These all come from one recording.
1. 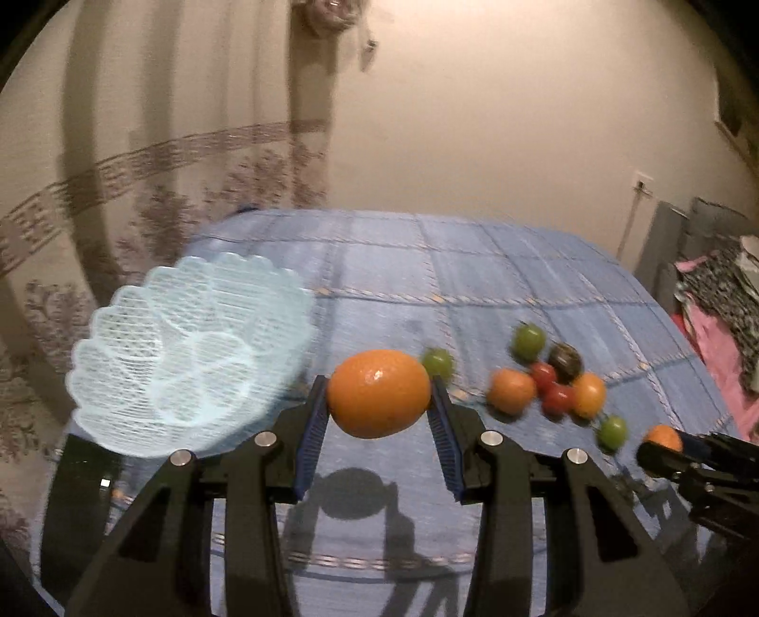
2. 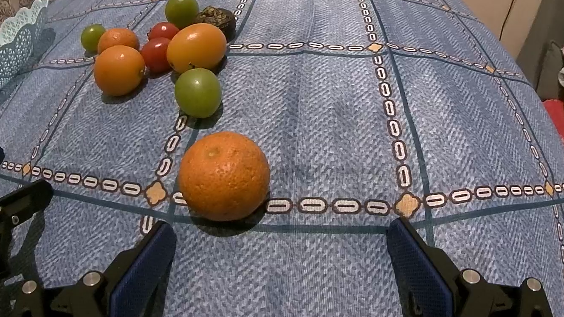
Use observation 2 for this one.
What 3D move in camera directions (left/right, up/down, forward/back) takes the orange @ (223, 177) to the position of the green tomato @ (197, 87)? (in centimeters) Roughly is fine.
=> Left by 2 cm, up by 4 cm, forward by 4 cm.
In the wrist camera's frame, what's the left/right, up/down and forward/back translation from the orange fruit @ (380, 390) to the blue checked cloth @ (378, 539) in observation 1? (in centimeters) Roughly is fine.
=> Left by 0 cm, down by 11 cm, forward by 4 cm.
